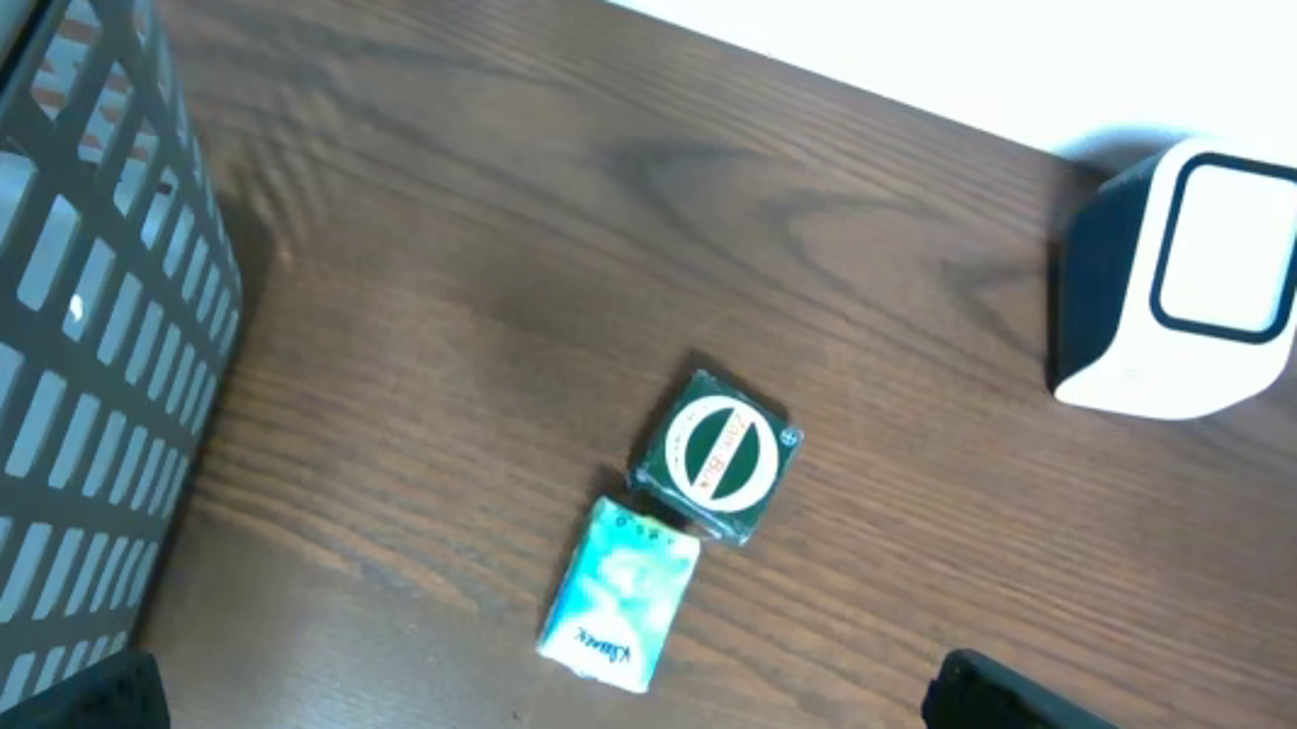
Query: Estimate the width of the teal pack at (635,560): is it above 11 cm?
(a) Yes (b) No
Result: (b) No
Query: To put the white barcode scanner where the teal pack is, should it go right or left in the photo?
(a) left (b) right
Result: (a) left
